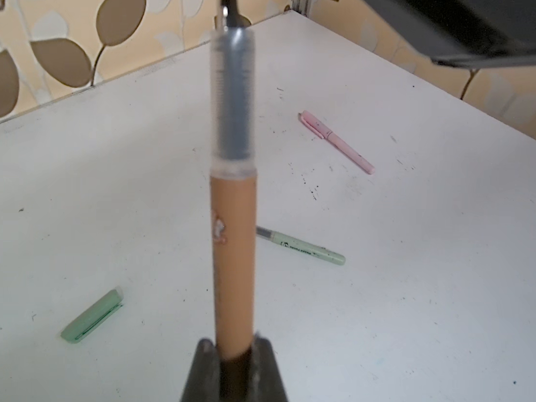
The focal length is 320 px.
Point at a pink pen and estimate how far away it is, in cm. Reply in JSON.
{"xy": [337, 142], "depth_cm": 47.1}
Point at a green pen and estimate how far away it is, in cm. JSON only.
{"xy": [302, 247], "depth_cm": 36.5}
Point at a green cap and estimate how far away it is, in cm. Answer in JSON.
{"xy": [92, 316], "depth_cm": 31.1}
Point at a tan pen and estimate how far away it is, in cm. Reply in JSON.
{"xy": [234, 265], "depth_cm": 7.8}
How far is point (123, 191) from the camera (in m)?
0.416
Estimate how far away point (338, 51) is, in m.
0.639
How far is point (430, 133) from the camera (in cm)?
49.2
